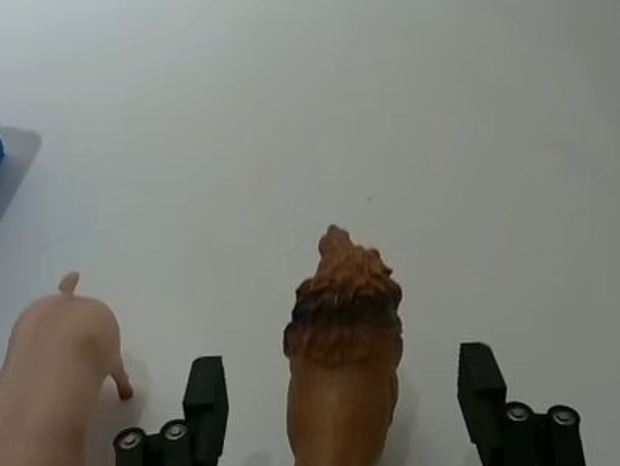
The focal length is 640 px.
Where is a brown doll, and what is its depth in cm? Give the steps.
Pixel: (342, 386)
Endpoints: (291, 367), (399, 370)
Span in the image = √((399 − 291)² + (370 − 367)²) = 108 px
Real span ≈ 2.8 cm
Distance = focal length × real span ÷ span in the image = 640 × 2.8 ÷ 108 = 16.6 cm
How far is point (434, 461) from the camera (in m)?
0.21
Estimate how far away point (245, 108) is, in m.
0.35
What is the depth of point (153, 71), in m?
0.38
